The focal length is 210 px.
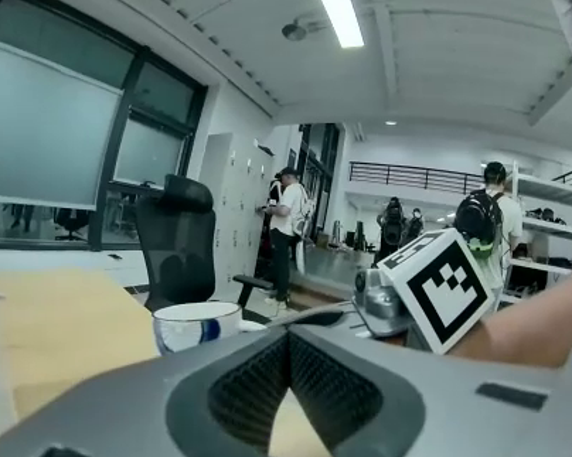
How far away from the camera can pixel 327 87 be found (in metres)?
2.644

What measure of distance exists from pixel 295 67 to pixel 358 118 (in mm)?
1169

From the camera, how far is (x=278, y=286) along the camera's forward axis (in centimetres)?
257.1

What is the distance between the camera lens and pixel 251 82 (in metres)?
2.691

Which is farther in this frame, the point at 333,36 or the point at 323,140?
the point at 323,140

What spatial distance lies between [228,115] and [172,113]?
0.748m

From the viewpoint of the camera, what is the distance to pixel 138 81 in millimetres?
1776

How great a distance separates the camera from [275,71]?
8.049 feet

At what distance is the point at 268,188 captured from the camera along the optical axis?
9.813ft

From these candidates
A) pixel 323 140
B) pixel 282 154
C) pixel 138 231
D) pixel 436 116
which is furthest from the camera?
pixel 323 140

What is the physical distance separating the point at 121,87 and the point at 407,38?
3019mm

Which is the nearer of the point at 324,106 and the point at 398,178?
the point at 324,106

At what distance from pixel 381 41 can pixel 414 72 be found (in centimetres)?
82.4

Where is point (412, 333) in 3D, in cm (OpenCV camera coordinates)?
(8.7, 7.4, 12.6)

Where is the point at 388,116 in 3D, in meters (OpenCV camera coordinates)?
(1.461, -1.587, 2.615)

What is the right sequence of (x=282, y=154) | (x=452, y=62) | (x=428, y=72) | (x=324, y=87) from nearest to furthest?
1. (x=452, y=62)
2. (x=428, y=72)
3. (x=324, y=87)
4. (x=282, y=154)

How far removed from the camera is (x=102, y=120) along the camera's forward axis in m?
1.595

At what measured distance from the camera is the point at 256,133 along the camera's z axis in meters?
3.190

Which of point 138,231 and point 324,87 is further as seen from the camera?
point 324,87

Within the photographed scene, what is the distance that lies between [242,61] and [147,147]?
1.635 meters

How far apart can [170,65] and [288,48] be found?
1448mm

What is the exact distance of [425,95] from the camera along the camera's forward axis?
2.265 meters

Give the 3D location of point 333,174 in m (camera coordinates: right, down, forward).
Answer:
(1.160, -1.315, 5.003)
